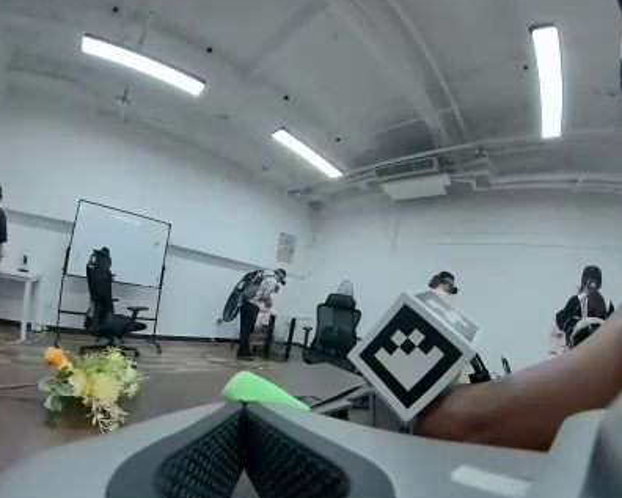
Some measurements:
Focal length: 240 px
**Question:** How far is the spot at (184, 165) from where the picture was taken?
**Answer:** 313 centimeters

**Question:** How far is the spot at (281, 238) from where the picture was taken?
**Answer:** 446 centimeters

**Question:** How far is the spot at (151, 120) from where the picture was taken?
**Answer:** 267 centimeters

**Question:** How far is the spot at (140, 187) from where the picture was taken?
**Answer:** 263 centimeters

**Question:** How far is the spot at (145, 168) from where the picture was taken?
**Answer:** 269 centimeters

